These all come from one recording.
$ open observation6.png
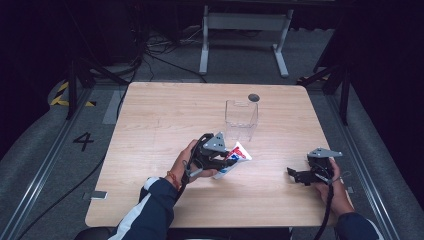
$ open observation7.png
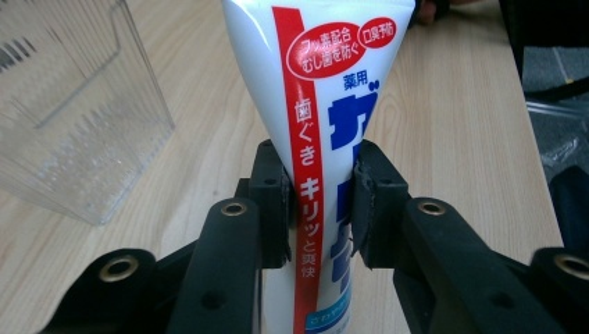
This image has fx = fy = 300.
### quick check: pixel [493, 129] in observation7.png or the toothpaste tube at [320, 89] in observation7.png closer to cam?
Of the toothpaste tube at [320, 89] in observation7.png and pixel [493, 129] in observation7.png, the one nearer the lens is the toothpaste tube at [320, 89] in observation7.png.

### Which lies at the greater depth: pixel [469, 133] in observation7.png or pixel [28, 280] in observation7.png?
From the camera's viewpoint, the farther of pixel [469, 133] in observation7.png and pixel [28, 280] in observation7.png is pixel [469, 133] in observation7.png.

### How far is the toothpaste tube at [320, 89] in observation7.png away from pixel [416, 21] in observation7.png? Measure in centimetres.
The real-world distance between the toothpaste tube at [320, 89] in observation7.png and pixel [416, 21] in observation7.png is approximately 31.8 cm.

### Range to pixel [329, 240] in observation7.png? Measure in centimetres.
The image puts pixel [329, 240] in observation7.png at a depth of 9.8 cm.

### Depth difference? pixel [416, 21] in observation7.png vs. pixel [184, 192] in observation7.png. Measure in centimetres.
Depth-wise, pixel [416, 21] in observation7.png exceeds pixel [184, 192] in observation7.png by 11.3 cm.

